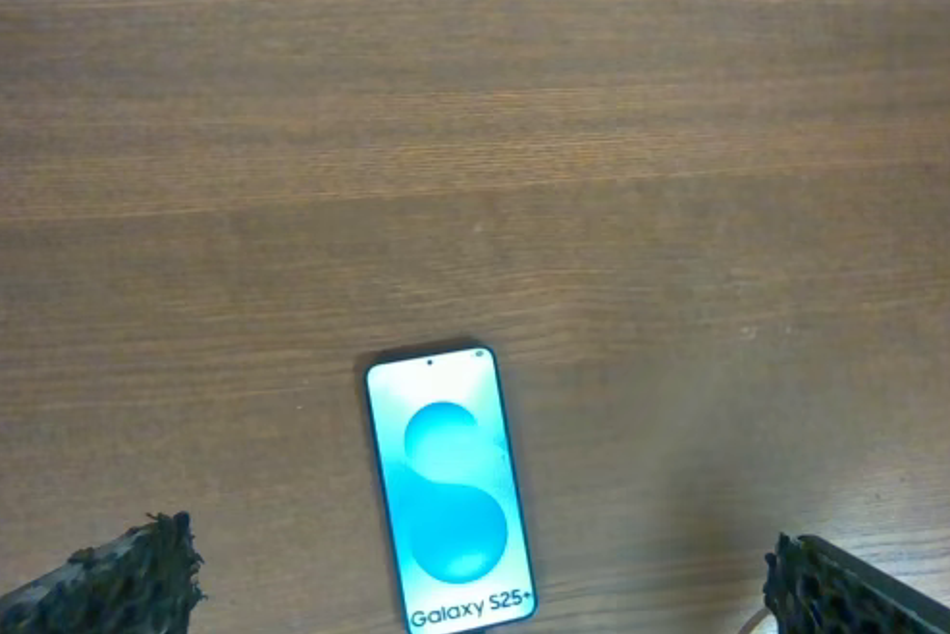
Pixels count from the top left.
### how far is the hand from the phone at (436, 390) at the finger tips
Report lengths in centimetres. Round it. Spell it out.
twenty-six centimetres

